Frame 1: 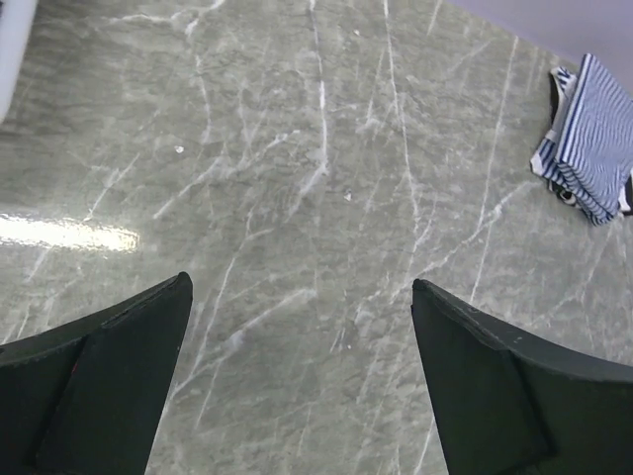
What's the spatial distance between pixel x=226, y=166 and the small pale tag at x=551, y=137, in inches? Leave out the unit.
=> 19
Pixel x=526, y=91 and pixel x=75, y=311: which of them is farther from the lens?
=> pixel x=526, y=91
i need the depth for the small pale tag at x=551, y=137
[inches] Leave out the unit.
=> 22
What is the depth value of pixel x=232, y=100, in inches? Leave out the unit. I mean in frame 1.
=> 15
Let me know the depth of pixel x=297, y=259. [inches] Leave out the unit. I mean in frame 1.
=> 15
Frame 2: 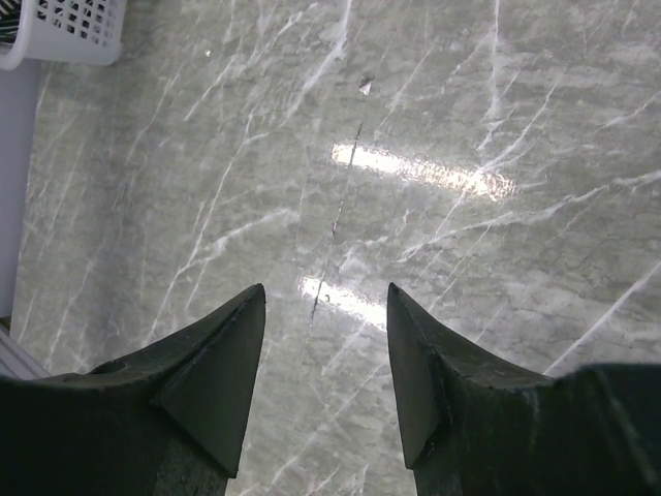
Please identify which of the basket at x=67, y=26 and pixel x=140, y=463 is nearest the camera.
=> pixel x=140, y=463
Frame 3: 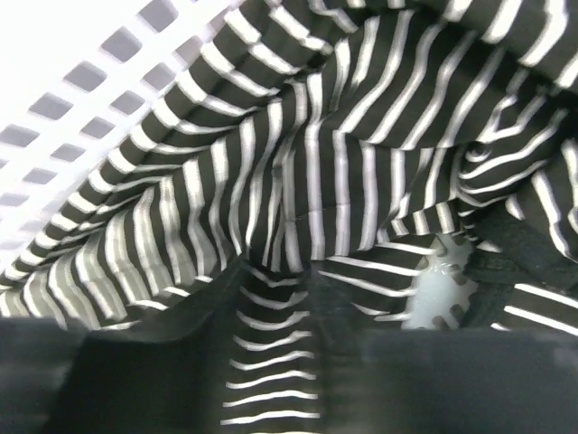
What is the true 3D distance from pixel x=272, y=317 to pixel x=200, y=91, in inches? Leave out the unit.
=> 3
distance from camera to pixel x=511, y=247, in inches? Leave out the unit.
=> 5
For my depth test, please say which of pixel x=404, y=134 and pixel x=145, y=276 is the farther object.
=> pixel x=145, y=276
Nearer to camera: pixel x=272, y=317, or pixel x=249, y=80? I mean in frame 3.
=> pixel x=249, y=80
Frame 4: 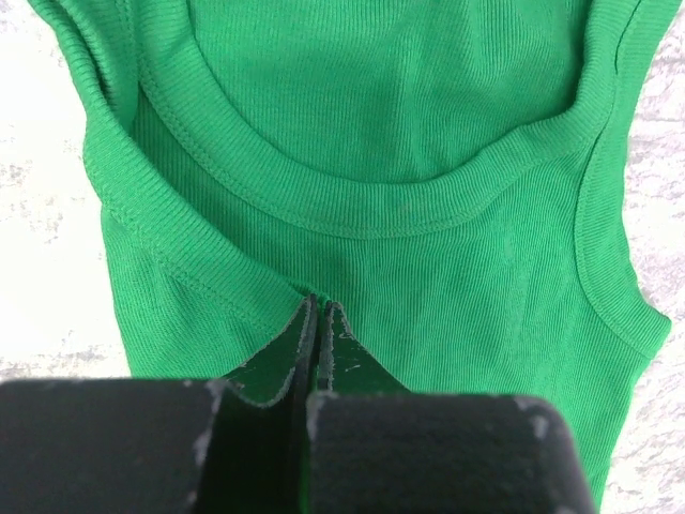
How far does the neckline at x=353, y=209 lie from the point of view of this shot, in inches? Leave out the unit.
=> 7
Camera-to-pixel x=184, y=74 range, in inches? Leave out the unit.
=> 6
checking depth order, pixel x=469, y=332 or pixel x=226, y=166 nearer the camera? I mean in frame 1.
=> pixel x=469, y=332
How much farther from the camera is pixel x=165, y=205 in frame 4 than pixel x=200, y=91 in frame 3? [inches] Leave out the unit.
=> 1
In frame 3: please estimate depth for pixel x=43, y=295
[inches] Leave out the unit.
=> 6
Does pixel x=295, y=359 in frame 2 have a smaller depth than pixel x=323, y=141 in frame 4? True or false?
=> false
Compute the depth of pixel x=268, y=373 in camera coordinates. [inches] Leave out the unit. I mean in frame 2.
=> 14
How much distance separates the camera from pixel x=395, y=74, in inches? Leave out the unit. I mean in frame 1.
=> 18
